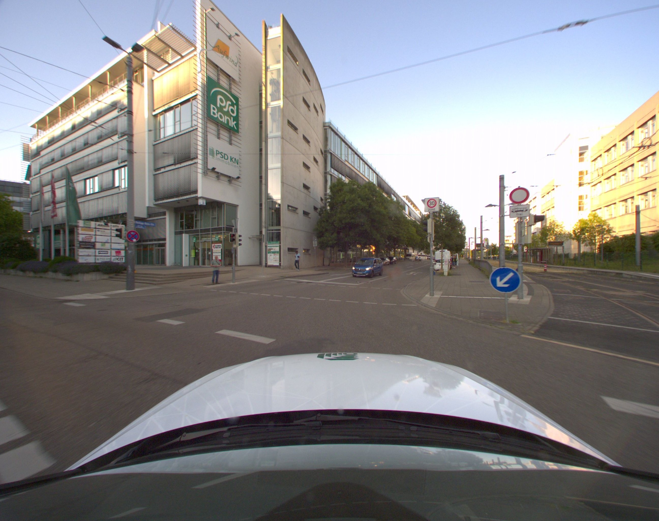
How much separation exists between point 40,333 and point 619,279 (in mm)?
29595

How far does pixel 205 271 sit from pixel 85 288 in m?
7.07

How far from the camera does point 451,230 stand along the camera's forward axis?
24.5m

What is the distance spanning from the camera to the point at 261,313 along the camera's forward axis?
735cm

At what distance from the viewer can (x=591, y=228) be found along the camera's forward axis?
1214 inches

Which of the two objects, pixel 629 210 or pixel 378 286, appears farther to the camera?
pixel 629 210

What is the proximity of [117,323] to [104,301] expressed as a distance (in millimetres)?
5198

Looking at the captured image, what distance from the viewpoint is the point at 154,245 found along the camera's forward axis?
30.4 metres

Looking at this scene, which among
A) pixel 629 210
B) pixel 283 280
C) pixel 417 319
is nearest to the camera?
pixel 417 319

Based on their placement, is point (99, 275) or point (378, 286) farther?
point (99, 275)

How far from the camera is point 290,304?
8.89 meters

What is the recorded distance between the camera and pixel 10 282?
16.9 m

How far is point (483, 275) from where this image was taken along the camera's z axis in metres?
21.9

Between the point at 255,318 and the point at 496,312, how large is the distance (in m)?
6.85

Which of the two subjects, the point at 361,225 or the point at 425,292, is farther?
the point at 361,225

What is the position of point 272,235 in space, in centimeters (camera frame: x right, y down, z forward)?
(-664, -248, 2671)

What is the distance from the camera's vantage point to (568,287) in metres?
13.2

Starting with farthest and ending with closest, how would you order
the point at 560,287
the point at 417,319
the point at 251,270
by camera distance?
the point at 251,270, the point at 560,287, the point at 417,319

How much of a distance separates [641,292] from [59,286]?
1164 inches

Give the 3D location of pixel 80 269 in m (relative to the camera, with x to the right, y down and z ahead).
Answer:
(-17.08, 0.67, 16.59)

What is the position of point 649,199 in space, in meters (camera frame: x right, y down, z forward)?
(41.74, -7.83, 32.65)

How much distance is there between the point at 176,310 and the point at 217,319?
2245 millimetres

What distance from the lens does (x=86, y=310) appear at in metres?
7.99
